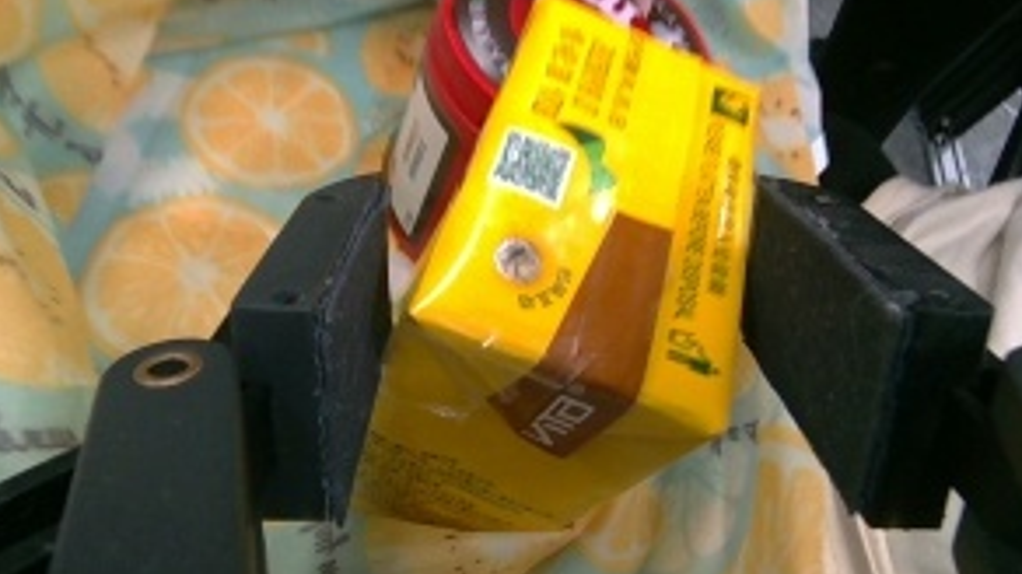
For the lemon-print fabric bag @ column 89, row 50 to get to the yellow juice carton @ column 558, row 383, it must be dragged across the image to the right.
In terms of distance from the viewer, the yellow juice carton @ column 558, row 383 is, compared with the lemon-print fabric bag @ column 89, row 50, closer.
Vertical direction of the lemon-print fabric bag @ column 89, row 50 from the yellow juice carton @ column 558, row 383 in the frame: up
